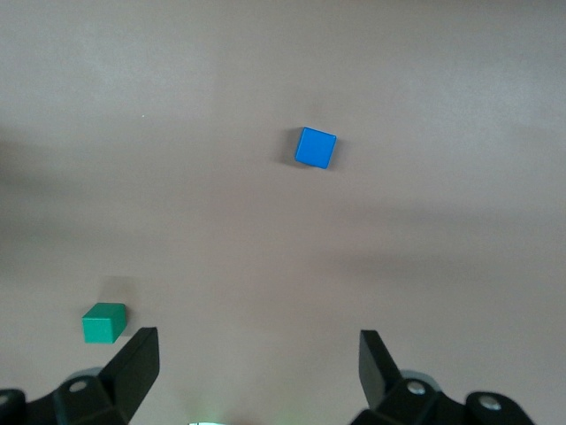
I need the approach-axis distance from the fingertips to the blue block at 315,148. Measure in cm. Roughly is fine. Digits only. Answer: 35
Side offset from my fingertips to the blue block at 315,148 in cm? Roughly is fine. Digits only. Count left as positive. Answer: -6
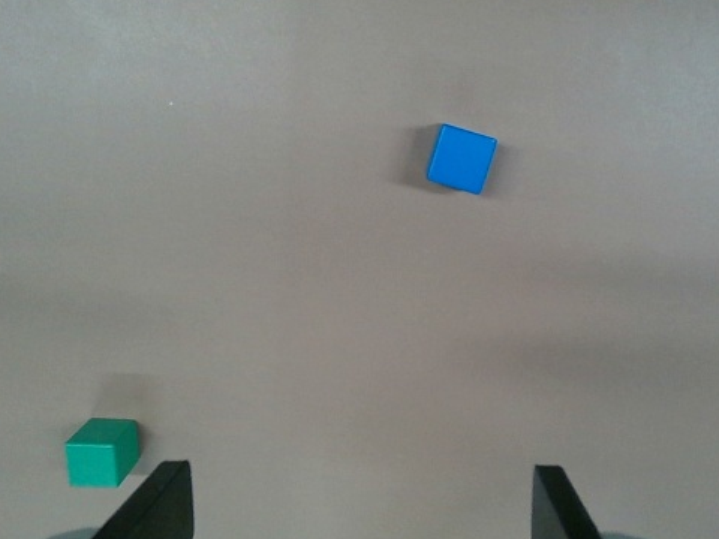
I need the approach-axis distance from the fingertips to the blue block at 460,160. Measure in cm. Roughly is fine. Digits only. Answer: 35
Side offset from my fingertips to the blue block at 460,160 in cm? Roughly is fine. Digits only. Positive means left. Answer: -6
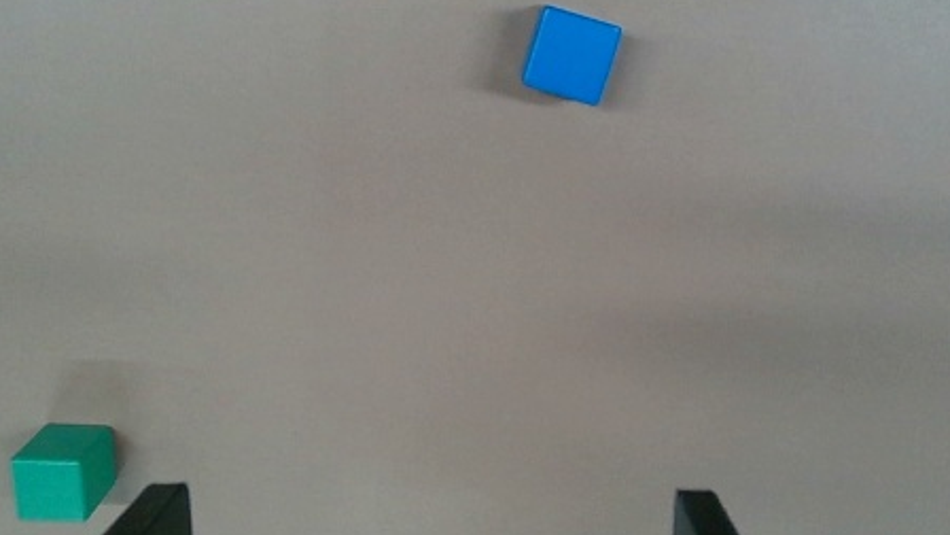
I need the approach-axis distance from the fingertips to the blue block at 571,49. Measure in cm. Roughly is fine. Digits only. Answer: 35
Side offset from my fingertips to the blue block at 571,49 in cm? Roughly is fine. Digits only. Count left as positive. Answer: -6
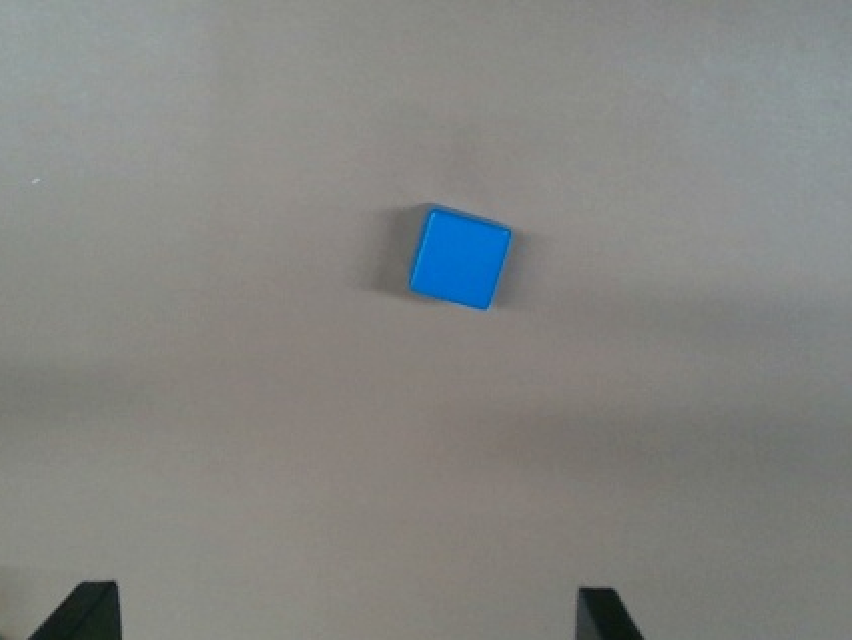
I need the approach-axis distance from the fingertips to the blue block at 464,249. Measure in cm. Roughly is fine. Digits only. Answer: 30
Side offset from my fingertips to the blue block at 464,249 in cm? Roughly is fine. Digits only. Count left as positive. Answer: -5
